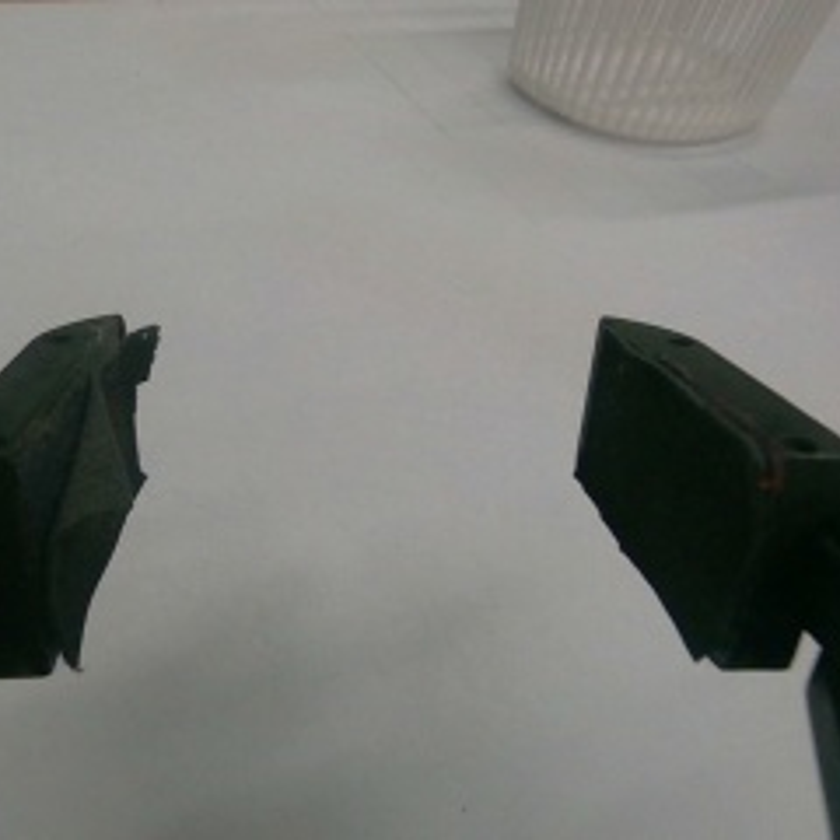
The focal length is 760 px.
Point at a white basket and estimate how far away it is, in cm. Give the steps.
Location: (663, 71)
Edges: (512, 71), (792, 71)
Apparent span = 792 - 512 = 280 px
True span ≈ 11.6 cm
Distance = focal length · true span / apparent span = 760 · 11.6 / 280 = 31.5 cm
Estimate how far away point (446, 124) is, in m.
0.320
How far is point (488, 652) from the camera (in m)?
0.158
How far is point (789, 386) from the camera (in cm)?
22.6
